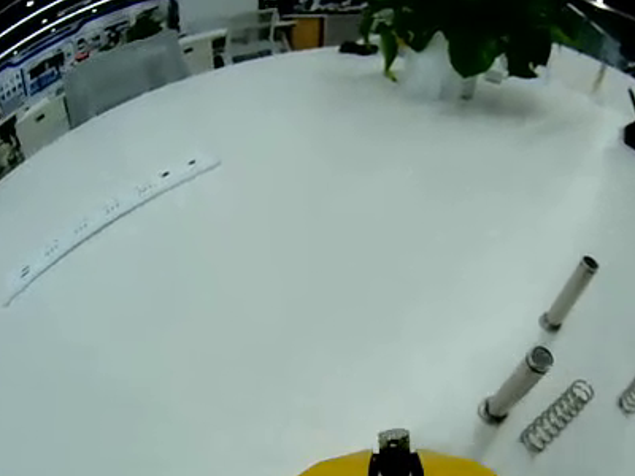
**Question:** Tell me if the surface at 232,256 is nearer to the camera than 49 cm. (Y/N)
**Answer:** Y.

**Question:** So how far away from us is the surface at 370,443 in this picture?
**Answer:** Roughly 13.9 cm.

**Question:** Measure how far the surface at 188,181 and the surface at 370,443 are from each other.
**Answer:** Roughly 31.0 cm.

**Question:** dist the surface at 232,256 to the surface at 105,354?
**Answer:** Roughly 12.0 cm.

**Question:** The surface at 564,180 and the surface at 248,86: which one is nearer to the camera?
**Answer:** The surface at 564,180.

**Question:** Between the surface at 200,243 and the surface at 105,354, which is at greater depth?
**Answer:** The surface at 200,243.

